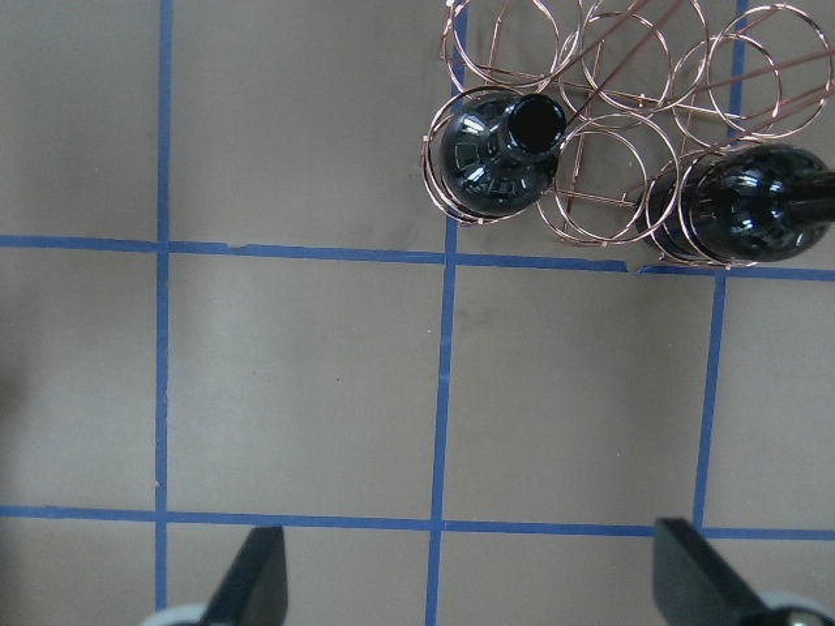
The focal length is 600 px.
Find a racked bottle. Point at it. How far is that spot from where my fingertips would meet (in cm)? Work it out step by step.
Where the fingertips would meet: at (466, 535), depth: about 16.0 cm
Racked bottle: at (500, 144), depth: about 27.9 cm
Ahead = object depth - fingertip depth = 27.9 - 16.0 = 11.9 cm
Right of the fingertips: about 2.4 cm
Down from the fingertips: about -13.7 cm
Total distance = sqrt(ahead^2 + right^2 + down^2) = sqrt(11.9^2 + 2.4^2 + (-13.7)^2) = 18.3 cm
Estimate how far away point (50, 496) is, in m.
0.530
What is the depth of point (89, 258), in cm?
51.0
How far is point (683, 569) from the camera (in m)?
0.129
